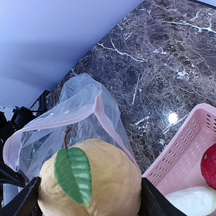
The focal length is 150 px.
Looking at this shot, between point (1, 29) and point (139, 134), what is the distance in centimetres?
61.4

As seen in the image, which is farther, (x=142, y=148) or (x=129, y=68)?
(x=129, y=68)

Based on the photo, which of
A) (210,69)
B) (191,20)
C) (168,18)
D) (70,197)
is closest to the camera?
(70,197)

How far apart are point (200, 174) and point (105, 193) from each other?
0.243 metres

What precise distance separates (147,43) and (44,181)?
45.8cm

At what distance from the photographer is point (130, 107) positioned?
38.0 centimetres

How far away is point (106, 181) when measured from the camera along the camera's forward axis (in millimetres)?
70

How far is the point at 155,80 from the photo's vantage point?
0.366 meters

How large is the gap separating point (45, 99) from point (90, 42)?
0.343m

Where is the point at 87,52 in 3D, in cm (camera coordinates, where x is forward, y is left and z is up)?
(62.7, 8.4, 23.6)

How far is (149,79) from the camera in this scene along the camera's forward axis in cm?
37.9

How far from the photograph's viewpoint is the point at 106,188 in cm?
6.7

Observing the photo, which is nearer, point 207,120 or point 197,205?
point 197,205

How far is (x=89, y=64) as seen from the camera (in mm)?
574

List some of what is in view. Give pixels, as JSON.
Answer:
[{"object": "mouth open", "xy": [58, 121]}]

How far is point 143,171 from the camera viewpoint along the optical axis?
0.293 m

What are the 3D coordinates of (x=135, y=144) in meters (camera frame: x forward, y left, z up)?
(0.330, -0.062, -0.080)

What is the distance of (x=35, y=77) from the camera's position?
0.652m
